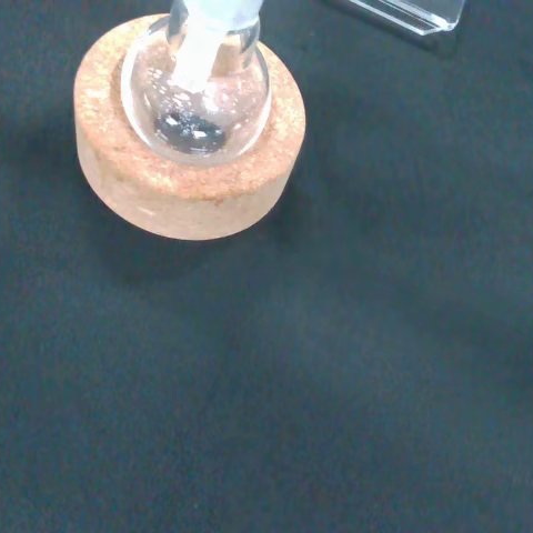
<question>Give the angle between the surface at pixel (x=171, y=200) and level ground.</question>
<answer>87°</answer>
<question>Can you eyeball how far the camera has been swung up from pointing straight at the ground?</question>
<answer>29°</answer>
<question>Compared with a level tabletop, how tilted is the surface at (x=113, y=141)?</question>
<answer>3°</answer>
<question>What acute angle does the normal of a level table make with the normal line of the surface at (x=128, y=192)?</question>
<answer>89°</answer>
